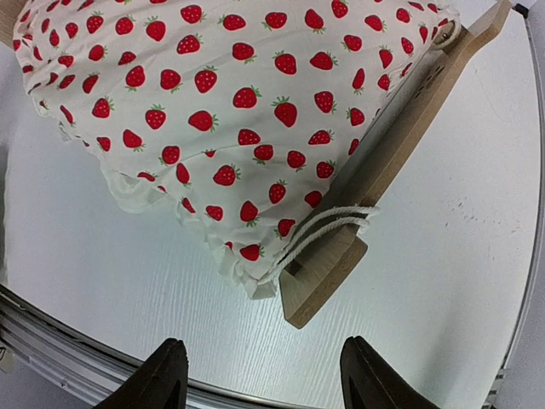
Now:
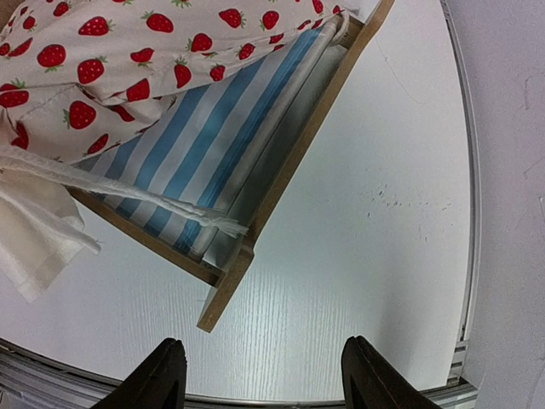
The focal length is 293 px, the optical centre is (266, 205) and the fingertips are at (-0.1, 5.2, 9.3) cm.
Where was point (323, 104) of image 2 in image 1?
[434, 102]
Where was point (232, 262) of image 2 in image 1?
[341, 251]
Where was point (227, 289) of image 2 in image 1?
[334, 280]
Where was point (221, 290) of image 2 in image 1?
[327, 281]
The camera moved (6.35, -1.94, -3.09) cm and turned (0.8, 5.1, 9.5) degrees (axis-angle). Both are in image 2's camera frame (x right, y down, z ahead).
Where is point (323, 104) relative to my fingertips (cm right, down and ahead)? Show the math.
In image 1: (434, 102)
Lens distortion: too large to triangulate
Depth ≈ 27.3 cm
Right of the camera ≈ 5.6 cm
Down from the camera ≈ -9.9 cm
Offset = (right, down, depth) - fingertips = (5.6, -9.9, 27.3) - (-0.1, 5.2, 9.3) = (5.7, -15.1, 18.0) cm
Between the fingers? no
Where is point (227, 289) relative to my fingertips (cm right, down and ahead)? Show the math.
In image 1: (334, 280)
Lens distortion: small
Without the rotation = (334, 280) rotated by (-0.8, -5.1, -9.5) degrees = (319, 273)
Parallax in x = 319 - 227 = 92 px
Pixels from centre = 319 - 266 = 53 px
Depth = (focal length · move right - pixels from centre · move ahead) / parallax = (293 · 6.35 - 53 · (-3.09)) / 92 = (1860.55 - (-163.77)) / 92 = 2024.32 / 92 = 22.0 cm
Right of the camera ≈ -3.0 cm
Down from the camera ≈ 6.5 cm
Offset = (right, down, depth) - fingertips = (-3.0, 6.5, 22.0) - (-0.1, 5.2, 9.3) = (-2.9, 1.3, 12.7) cm
Between the fingers? no
